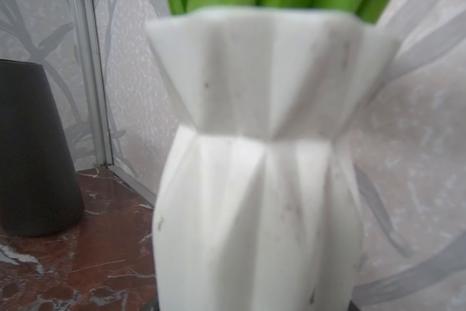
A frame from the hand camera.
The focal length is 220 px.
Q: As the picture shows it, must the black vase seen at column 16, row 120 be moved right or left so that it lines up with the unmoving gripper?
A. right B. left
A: A.
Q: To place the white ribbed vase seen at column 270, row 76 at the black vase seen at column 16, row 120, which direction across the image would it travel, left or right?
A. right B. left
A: B.
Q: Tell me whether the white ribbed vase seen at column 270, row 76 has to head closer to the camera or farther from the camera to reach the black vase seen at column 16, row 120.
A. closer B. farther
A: B.
